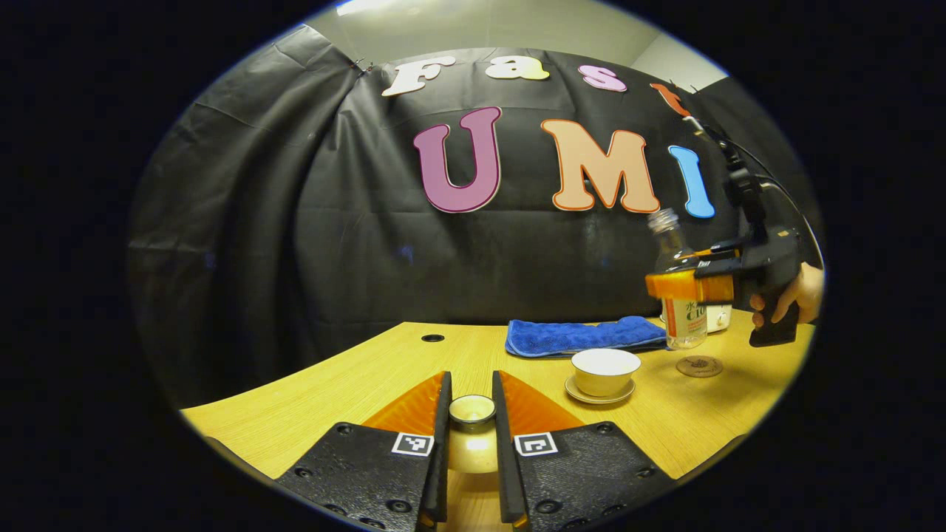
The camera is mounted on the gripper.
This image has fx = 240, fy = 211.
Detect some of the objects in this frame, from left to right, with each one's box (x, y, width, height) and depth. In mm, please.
purple letter U: [413, 107, 88, 106], 603 mm
blue towel: [506, 316, 160, 42], 412 mm
orange letter M: [541, 119, 119, 94], 511 mm
white bowl: [571, 349, 70, 48], 204 mm

